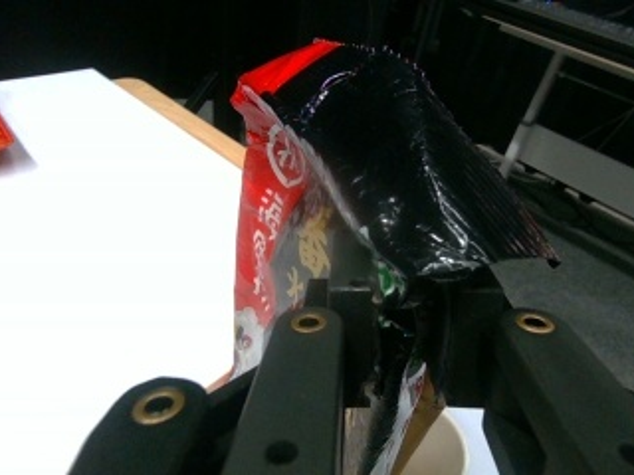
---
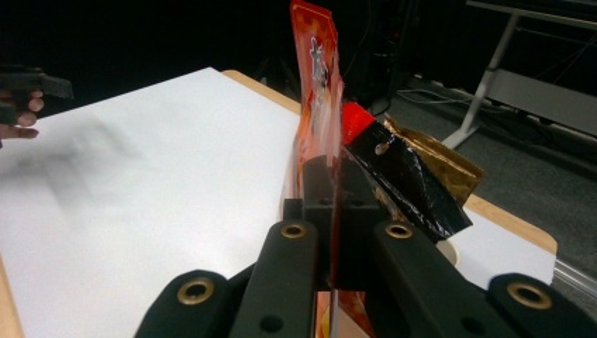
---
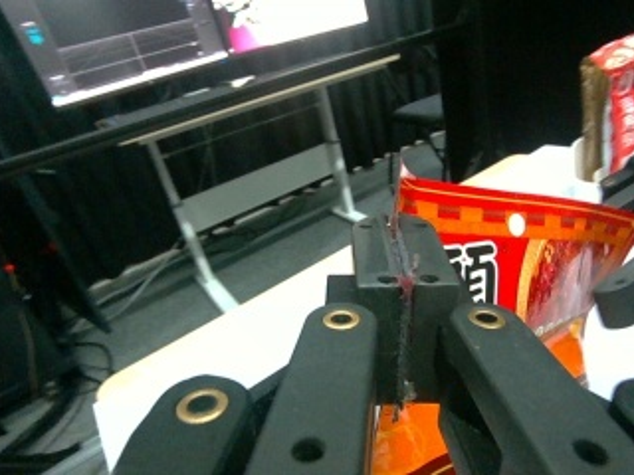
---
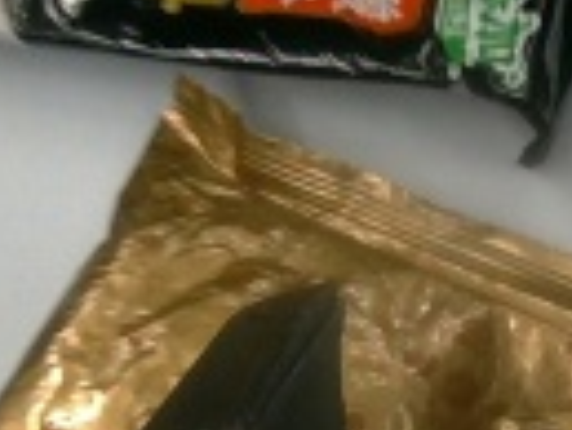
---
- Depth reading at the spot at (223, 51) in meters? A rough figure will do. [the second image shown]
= 1.59
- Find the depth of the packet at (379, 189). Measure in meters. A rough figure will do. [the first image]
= 0.08
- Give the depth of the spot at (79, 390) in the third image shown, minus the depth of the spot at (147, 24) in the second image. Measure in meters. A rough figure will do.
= 0.22
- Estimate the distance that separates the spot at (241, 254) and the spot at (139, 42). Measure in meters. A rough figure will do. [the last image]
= 0.04
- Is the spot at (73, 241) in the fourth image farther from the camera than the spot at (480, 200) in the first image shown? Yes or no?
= Yes
